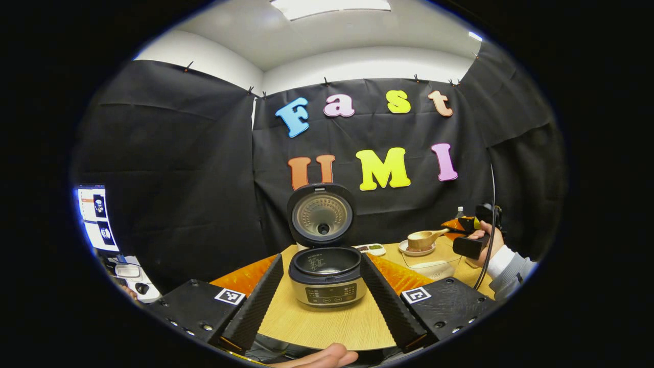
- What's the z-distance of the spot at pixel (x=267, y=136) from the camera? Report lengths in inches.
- The depth is 43.9 inches.
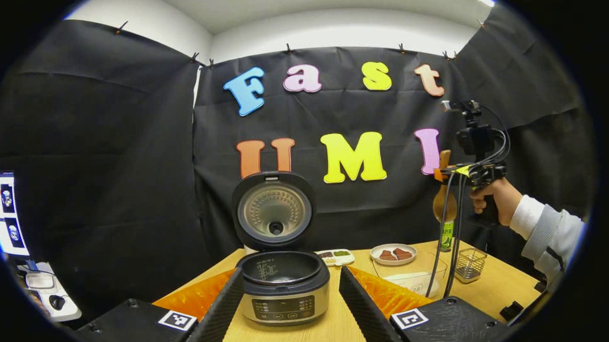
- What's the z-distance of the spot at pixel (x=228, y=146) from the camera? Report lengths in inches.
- The depth is 42.5 inches.
